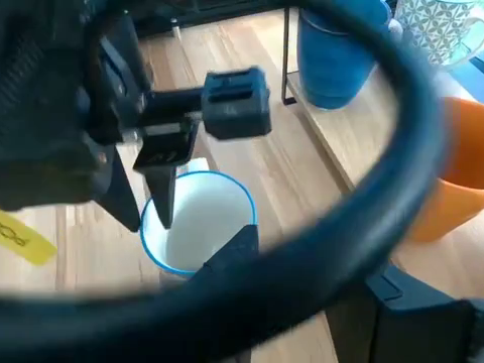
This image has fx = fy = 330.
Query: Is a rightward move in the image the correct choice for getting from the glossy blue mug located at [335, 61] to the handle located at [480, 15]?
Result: yes
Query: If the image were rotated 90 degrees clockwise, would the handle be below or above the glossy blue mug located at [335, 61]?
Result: below
